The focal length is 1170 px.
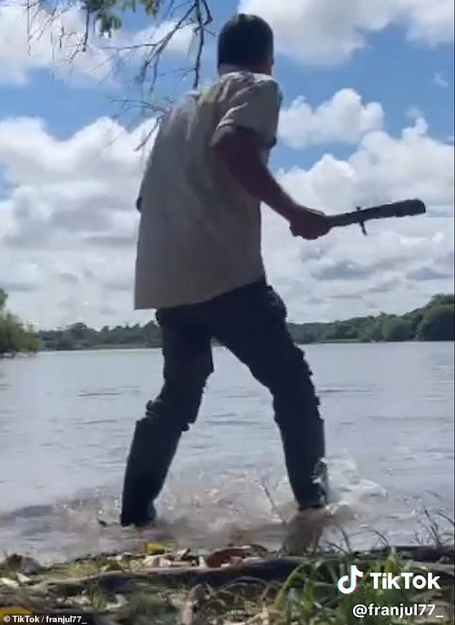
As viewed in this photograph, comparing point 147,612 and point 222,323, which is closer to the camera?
point 147,612

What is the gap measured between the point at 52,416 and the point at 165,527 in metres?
0.31

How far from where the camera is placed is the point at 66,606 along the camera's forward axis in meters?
1.78

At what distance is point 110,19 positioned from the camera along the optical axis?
2021 millimetres

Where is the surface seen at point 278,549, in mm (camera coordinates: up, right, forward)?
(-422, 90, 2086)

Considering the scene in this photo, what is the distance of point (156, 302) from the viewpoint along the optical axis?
6.86ft

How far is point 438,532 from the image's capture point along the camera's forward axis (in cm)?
205

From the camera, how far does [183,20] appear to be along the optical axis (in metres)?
2.02

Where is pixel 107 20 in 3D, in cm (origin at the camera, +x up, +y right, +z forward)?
(50, -21, 202)

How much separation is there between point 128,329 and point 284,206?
0.36m

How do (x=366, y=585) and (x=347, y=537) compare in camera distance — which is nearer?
(x=366, y=585)

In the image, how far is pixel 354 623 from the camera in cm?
166

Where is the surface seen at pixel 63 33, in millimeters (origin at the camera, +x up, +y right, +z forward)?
(484, -284, 2031)

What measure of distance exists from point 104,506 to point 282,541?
1.15 ft

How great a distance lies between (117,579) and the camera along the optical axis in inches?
73.3

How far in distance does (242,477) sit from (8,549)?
477 mm

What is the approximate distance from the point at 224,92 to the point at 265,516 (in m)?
0.81

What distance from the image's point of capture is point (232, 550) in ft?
6.72

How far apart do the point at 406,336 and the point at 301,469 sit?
1.07 ft

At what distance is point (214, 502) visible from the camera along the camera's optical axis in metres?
2.29

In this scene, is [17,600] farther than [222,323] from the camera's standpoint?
No
